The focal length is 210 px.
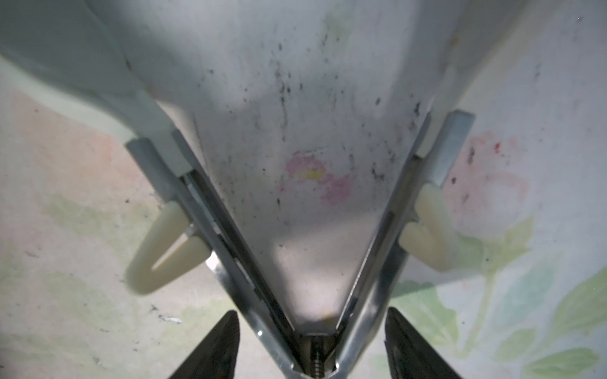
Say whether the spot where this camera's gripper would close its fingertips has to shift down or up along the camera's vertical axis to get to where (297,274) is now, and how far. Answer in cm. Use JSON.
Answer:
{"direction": "up", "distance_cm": 1.7}

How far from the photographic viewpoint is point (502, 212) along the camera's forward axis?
88 millimetres

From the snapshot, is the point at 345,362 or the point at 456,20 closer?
the point at 456,20

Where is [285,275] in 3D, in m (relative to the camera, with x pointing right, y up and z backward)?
(-0.011, -0.034, -0.100)

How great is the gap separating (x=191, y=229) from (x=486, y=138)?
10.8cm

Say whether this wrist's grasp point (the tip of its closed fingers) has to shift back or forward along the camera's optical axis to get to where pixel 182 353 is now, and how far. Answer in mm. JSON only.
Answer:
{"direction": "forward", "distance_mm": 24}

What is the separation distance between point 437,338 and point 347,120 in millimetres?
114

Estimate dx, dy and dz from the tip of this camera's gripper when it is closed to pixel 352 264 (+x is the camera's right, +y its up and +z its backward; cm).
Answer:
(2.1, 2.2, -0.3)

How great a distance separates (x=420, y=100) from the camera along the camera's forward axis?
75 mm

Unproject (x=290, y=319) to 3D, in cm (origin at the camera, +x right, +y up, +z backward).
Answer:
(-0.9, -5.8, -10.9)

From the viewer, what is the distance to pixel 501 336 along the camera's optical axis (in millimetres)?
111

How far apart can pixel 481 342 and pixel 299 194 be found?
0.403ft

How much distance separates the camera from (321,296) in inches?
4.09

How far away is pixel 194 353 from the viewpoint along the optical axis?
7.2 cm

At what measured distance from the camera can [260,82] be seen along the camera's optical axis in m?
0.074

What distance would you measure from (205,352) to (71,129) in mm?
91

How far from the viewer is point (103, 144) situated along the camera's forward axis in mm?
81

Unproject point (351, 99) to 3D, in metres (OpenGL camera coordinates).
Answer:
(0.015, 0.032, -0.075)

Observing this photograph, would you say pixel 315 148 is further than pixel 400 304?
No

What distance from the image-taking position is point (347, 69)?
0.236 feet

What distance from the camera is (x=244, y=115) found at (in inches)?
3.04

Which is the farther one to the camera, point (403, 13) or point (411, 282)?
point (411, 282)

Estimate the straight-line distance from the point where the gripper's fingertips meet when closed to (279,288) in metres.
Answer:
0.018

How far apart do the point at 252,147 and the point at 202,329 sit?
0.095 metres

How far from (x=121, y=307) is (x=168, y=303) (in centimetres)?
2.5
